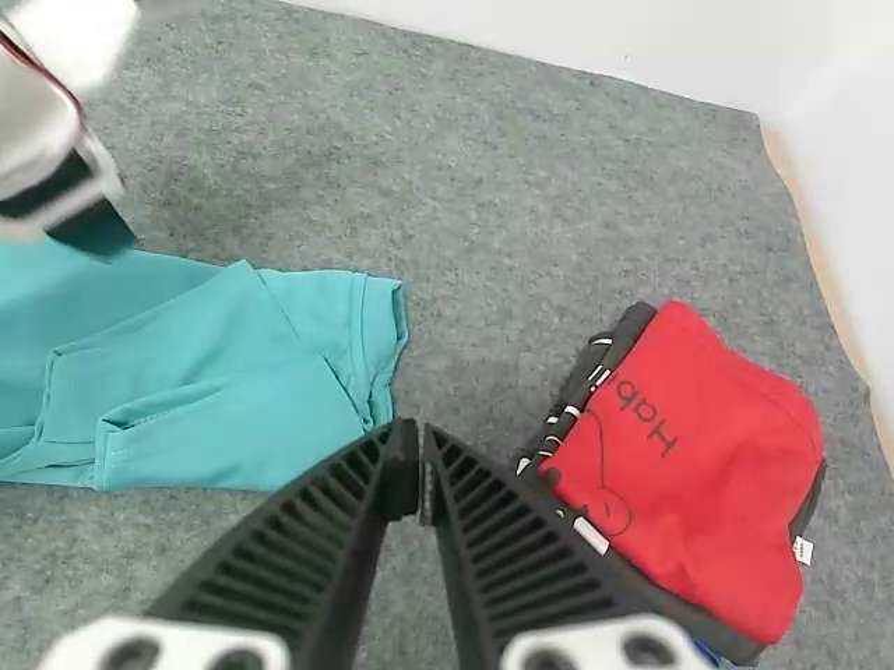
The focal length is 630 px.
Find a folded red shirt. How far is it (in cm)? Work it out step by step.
Pixel: (686, 462)
Edge pixels: (600, 386), (789, 533)
Span in pixels = sqrt((789 - 600)**2 + (533 - 386)**2) = 239 px
Real span ~ 13.0 cm
Depth = focal length * real span / span in pixels = 630 * 13.0 / 239 = 34.3 cm
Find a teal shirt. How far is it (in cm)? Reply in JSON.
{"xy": [210, 363], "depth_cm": 33.0}
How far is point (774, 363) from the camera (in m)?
0.487
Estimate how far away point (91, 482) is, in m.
0.290
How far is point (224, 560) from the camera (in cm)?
8.8
